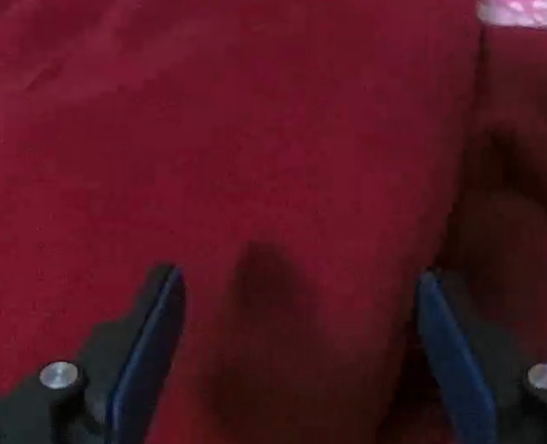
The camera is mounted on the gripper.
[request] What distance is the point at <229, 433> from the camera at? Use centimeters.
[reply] The camera is 12.5 centimeters from the point at <229, 433>.
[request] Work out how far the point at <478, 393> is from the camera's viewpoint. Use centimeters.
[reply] That's 7.7 centimeters.
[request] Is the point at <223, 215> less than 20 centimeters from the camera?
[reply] yes
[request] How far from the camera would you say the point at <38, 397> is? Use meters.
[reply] About 0.074 meters.
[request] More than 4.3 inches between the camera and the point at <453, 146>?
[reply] yes
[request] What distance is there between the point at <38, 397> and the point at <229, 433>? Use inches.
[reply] roughly 2.5 inches
